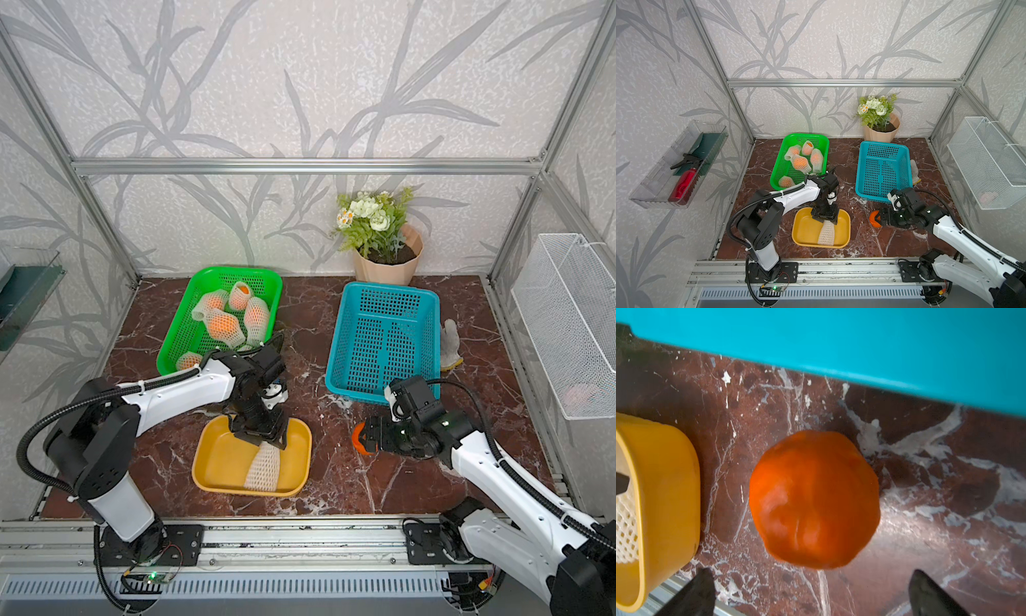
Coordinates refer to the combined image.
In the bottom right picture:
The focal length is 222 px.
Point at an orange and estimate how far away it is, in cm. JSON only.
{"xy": [814, 499], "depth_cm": 9.9}
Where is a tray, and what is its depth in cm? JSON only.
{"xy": [665, 492], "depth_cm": 18.2}
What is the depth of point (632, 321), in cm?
7.4
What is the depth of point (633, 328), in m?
0.074
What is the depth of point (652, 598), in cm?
30.6
